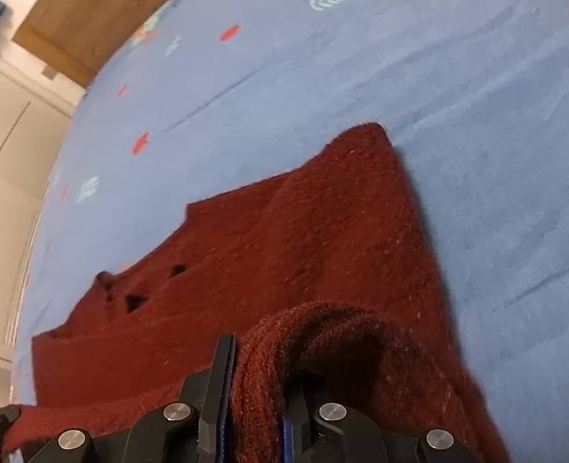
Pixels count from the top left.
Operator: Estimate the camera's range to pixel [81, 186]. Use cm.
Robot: 67.3 centimeters
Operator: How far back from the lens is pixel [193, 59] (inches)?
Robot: 22.8 inches
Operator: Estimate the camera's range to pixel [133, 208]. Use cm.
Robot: 44.3 centimeters
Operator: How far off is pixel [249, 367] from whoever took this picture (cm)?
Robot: 9.1 centimeters
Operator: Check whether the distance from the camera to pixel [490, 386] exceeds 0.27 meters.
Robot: No
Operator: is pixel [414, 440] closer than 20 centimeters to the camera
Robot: Yes
